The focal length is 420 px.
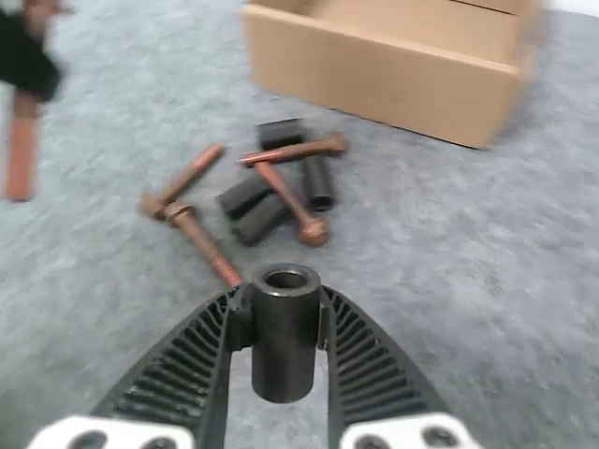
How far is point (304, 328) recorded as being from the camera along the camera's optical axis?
12.0 cm

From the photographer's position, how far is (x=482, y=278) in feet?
0.839

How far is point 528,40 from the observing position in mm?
285

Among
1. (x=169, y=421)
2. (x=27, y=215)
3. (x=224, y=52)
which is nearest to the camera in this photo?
(x=169, y=421)

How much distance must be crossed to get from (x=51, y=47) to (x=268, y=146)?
0.771 ft

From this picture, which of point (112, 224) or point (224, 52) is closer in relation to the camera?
point (112, 224)

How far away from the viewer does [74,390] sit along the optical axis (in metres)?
0.223

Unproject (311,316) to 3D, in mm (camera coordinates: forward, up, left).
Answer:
(120, -26, -1)

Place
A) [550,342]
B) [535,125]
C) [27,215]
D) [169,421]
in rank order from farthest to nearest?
[535,125], [27,215], [550,342], [169,421]

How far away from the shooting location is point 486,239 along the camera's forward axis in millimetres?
270

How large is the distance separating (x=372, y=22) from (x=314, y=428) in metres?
0.341

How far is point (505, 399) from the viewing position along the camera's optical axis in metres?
0.220

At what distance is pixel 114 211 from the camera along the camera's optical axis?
0.924 feet

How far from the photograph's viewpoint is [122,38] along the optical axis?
0.380 meters

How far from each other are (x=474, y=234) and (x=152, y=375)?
0.232 metres

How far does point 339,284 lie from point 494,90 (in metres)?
0.153

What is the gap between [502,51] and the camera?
36.6 cm

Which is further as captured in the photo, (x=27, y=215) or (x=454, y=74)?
(x=27, y=215)

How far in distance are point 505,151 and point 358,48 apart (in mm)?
133

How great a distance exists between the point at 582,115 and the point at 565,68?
0.056 m

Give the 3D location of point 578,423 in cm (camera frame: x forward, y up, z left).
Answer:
(21.4, -10.1, -13.8)

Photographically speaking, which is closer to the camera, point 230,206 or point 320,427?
point 320,427

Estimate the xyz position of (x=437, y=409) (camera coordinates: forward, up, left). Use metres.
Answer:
(0.082, -0.036, -0.025)
